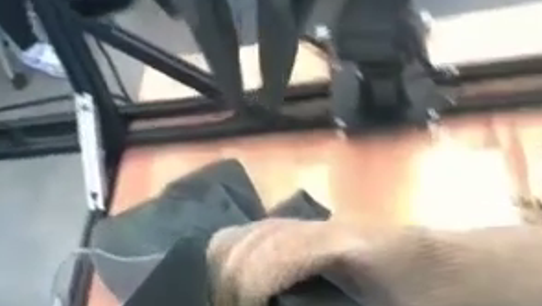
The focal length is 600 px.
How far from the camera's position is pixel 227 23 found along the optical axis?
251 millimetres

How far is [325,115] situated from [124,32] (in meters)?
0.276

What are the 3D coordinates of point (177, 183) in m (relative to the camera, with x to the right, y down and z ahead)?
(-0.112, 0.036, 0.707)

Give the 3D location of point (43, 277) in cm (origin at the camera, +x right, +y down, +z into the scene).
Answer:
(-67.6, 37.0, 169.5)

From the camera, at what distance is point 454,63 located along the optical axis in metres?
0.828

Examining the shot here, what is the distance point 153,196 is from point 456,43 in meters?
0.454

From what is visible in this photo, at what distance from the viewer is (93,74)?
74.3 cm

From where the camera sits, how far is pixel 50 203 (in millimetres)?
1902

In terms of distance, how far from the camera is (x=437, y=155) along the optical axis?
29.59 inches

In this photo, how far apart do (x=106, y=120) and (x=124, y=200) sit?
0.112 metres

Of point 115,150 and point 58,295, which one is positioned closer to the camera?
point 58,295

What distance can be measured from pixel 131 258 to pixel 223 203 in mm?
125

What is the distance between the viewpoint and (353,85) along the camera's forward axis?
0.790 meters

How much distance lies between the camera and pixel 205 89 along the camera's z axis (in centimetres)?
76.0

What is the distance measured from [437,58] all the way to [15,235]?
1480 mm

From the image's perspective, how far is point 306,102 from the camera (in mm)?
827

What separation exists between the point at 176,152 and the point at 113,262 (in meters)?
0.230

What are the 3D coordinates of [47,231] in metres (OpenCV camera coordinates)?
(-0.711, 0.248, 1.819)

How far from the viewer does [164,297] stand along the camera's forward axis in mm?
81
